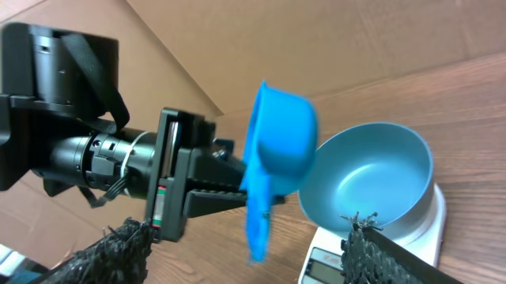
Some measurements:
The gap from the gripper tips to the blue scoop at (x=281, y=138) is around 3.0 in.
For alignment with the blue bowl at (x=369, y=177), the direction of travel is right.
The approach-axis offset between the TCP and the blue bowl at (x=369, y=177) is 10.0 in.
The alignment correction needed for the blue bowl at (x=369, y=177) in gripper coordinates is 6.9 in right and 5.4 in down.
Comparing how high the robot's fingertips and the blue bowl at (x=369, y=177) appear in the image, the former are lower.
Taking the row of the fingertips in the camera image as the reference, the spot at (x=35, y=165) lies above it.
